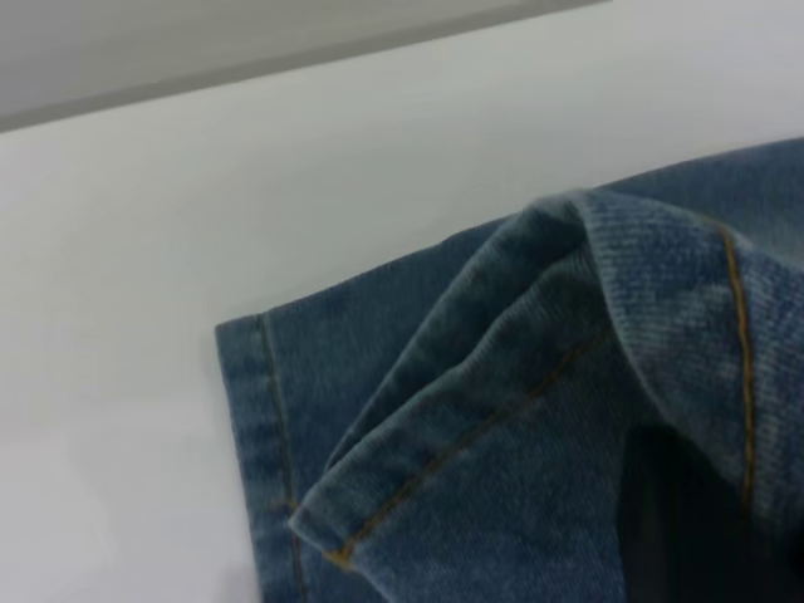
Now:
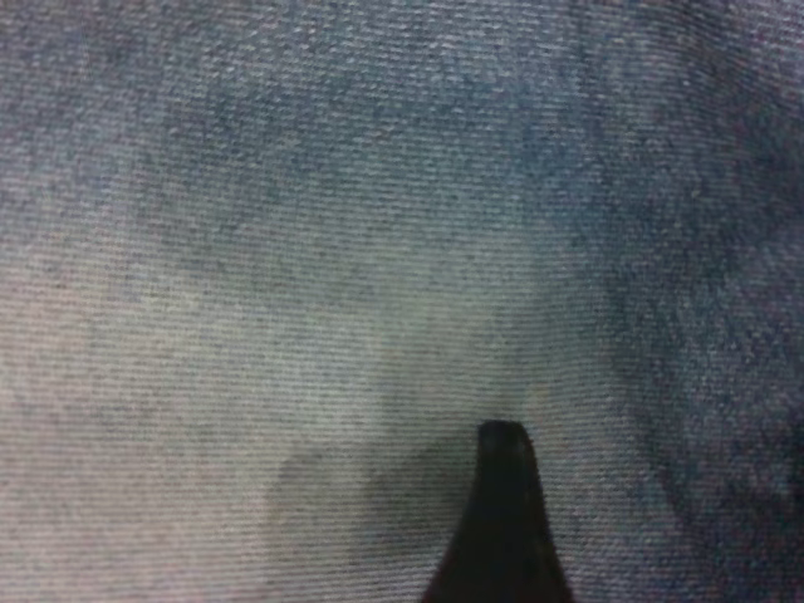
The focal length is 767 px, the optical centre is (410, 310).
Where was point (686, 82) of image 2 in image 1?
out of view
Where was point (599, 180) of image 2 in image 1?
out of view
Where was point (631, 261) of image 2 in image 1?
out of view
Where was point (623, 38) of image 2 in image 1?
out of view
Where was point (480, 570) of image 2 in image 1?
on the gripper
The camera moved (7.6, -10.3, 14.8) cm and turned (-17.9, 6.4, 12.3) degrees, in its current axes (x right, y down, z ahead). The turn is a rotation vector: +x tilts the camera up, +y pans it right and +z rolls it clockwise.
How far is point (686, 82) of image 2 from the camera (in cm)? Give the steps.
In image 1: out of view, so can't triangulate
Estimated depth: about 12.4 cm
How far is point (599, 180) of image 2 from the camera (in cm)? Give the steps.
In image 1: out of view, so can't triangulate
Estimated depth: about 12.6 cm
